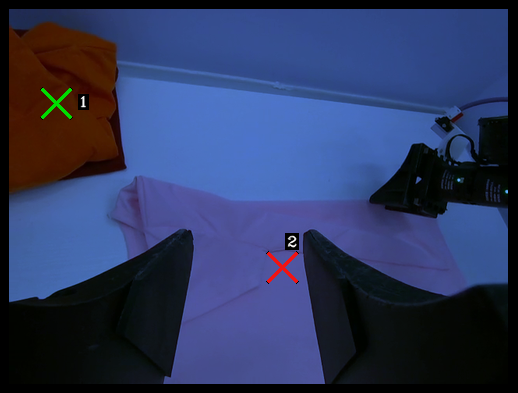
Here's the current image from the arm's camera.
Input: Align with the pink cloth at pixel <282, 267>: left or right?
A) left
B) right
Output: B
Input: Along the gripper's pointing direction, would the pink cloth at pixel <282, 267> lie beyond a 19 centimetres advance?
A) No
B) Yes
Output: A
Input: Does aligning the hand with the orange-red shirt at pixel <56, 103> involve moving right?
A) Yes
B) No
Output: B
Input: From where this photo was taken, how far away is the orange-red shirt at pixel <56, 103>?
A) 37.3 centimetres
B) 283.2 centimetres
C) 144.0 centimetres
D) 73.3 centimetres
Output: A
